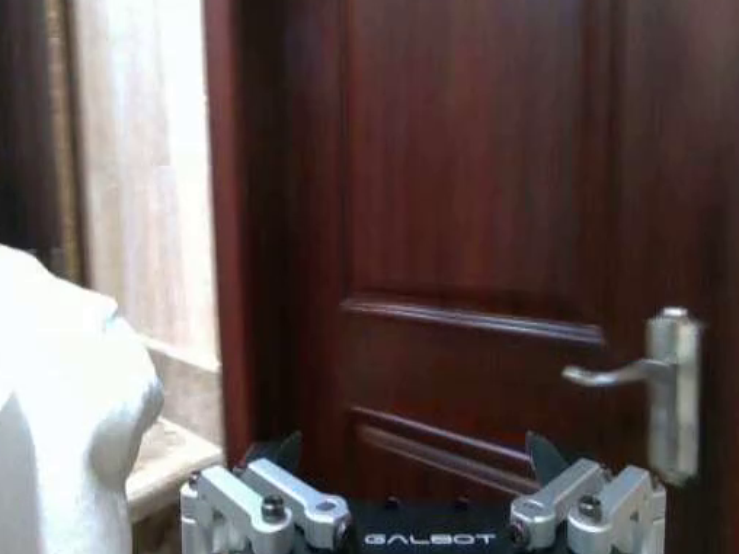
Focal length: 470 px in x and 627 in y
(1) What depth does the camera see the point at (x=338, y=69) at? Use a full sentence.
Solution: Relative to the camera, the point at (x=338, y=69) sits at a depth of 80.2 cm.
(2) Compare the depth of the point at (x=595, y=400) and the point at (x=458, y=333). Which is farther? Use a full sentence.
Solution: As for the point at (x=595, y=400) and the point at (x=458, y=333), the farther away is the point at (x=458, y=333).
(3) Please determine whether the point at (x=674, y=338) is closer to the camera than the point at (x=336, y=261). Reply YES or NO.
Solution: YES
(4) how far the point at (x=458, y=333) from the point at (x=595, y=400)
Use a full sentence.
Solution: The point at (x=595, y=400) lies at a distance from the point at (x=458, y=333) of about 19.5 cm.
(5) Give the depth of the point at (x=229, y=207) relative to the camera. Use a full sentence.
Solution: In camera coordinates, the point at (x=229, y=207) has a depth of 83.2 cm.
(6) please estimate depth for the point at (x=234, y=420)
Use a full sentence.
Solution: The point at (x=234, y=420) lies at roughly 85.9 cm from the camera.
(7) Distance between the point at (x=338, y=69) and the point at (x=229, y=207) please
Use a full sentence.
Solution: The vector from the point at (x=338, y=69) to the point at (x=229, y=207) has a length of 25.7 cm.
